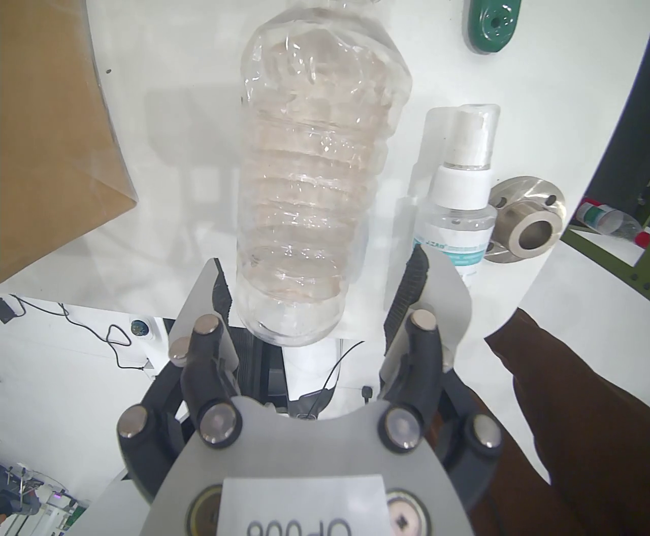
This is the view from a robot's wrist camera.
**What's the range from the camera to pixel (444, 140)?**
12.9 centimetres or so.

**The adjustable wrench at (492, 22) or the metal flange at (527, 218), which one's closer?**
Should be the adjustable wrench.

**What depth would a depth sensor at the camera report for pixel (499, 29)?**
Approximately 9.5 centimetres.

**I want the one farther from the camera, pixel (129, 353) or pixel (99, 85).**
I'd go with pixel (129, 353).

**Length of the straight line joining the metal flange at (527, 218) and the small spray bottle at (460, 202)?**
I'd say 4.6 centimetres.

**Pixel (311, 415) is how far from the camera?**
Somewhere near 73.4 centimetres.

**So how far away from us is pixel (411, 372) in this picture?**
Pixel (411, 372) sits about 6.9 centimetres away.

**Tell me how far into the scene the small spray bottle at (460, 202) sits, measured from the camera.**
The small spray bottle at (460, 202) sits about 11.6 centimetres away.

